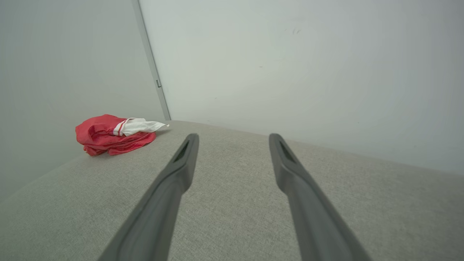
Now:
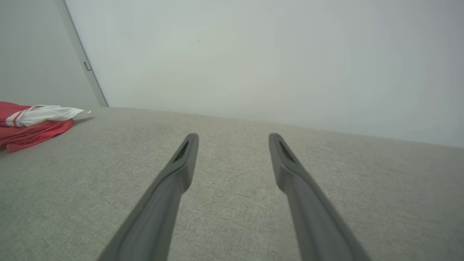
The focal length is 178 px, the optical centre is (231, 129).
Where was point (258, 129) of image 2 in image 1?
[323, 155]
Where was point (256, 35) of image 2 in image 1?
[319, 64]
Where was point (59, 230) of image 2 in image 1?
[174, 226]
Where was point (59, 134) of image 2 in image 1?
[147, 143]
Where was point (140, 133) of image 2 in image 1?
[215, 149]
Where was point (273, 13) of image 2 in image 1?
[338, 46]
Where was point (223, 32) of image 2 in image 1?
[286, 61]
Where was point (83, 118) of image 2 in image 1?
[162, 130]
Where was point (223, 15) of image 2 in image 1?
[288, 46]
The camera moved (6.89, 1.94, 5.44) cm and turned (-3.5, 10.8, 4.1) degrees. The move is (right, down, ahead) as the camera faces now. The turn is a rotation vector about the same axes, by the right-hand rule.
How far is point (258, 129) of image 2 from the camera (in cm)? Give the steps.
Match in image 1: (323, 155)
Lens distortion: small
Corrected for the turn = (323, 155) rotated by (3.5, -10.8, -4.1) degrees = (285, 137)
Parallax in x = 285 − 258 = 27 px
Pixels from centre = 285 − 231 = 54 px
Depth = (focal length × move right − pixels from centre × move ahead) ÷ parallax = (178 × 6.89 − 54 × 5.44) ÷ 27 = (1226.42 − 293.76) ÷ 27 = 932.66 ÷ 27 = 34.5 cm
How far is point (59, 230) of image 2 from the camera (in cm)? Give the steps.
Match in image 1: (174, 226)
Lens distortion: too large to triangulate
Depth by eye ≈ 17.7 cm
